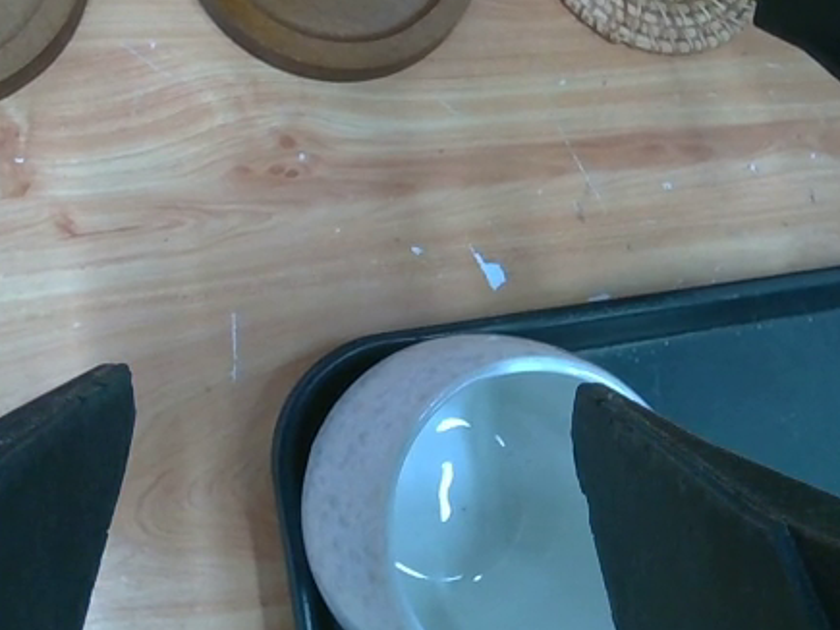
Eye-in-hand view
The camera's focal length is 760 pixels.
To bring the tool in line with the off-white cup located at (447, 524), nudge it right.
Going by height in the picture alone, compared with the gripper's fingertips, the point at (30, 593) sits lower.
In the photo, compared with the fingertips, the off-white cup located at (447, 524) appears lower.
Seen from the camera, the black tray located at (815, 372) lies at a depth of 28.5 centimeters.
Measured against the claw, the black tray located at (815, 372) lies right.
